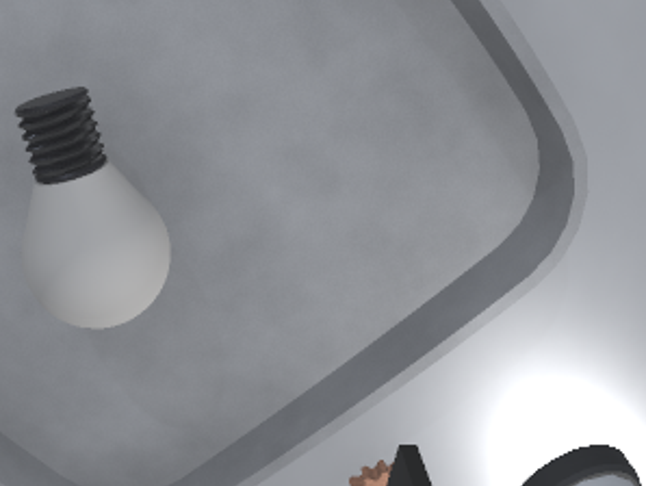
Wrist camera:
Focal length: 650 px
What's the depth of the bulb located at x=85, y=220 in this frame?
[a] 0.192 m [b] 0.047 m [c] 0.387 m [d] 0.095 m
a

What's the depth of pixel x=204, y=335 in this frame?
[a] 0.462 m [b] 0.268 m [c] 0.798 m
b

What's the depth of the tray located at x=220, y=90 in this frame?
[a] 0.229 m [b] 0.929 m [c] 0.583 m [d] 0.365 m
a

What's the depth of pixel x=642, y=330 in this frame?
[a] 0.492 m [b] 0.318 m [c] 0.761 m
b

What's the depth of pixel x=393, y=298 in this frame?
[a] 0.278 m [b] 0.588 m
a

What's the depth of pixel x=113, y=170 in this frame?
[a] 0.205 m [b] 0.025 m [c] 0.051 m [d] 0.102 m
a

